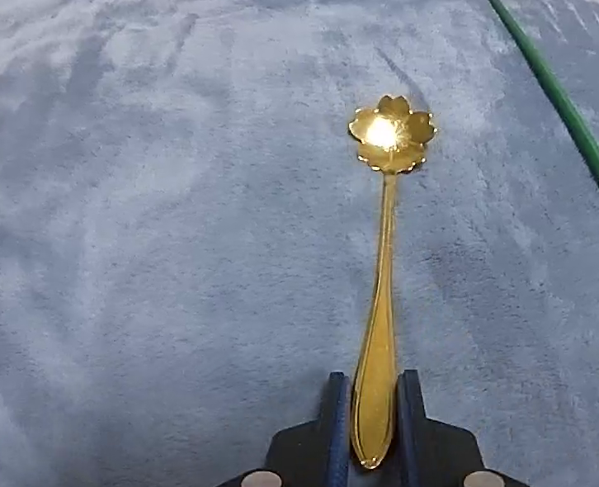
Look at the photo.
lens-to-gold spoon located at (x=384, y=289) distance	140 mm
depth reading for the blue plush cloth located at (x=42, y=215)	147 mm
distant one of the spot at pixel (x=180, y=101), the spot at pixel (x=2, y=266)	the spot at pixel (x=180, y=101)
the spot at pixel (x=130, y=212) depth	149 mm
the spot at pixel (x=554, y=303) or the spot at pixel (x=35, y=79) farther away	the spot at pixel (x=35, y=79)
